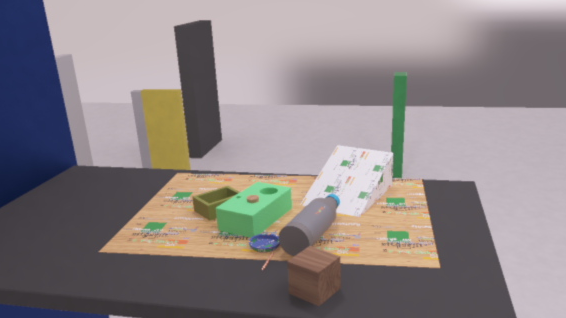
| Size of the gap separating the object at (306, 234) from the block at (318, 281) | 51 millimetres |
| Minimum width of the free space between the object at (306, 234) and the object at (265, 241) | 11 millimetres |
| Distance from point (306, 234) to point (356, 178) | 275 millimetres |
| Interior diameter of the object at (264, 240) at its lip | 47 millimetres |
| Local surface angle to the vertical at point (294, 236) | 0 deg |
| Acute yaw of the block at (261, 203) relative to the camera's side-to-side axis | 60 deg |
